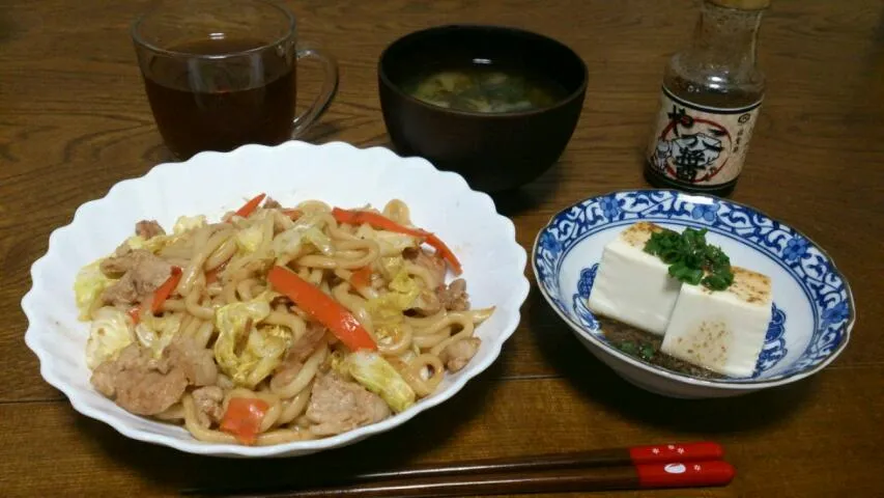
**does the yaki udon noodles sit closer to the lens than the black soup bowl does
Reply YES or NO.**
YES

**does the spot at pixel (265, 176) sit closer to the lens than the spot at pixel (174, 400) does
Reply YES or NO.**
NO

**I'd like the distance from the camera to the blue and white patterned plate at (746, 246).**
0.535m

**Say the depth of the white scalloped plate at (287, 187).**
0.559m

**Would the spot at pixel (738, 67) be more than 0.37m from the camera in this shot? Reply YES or NO.**
YES

**Let me know the depth of the spot at pixel (758, 245).**
0.533m

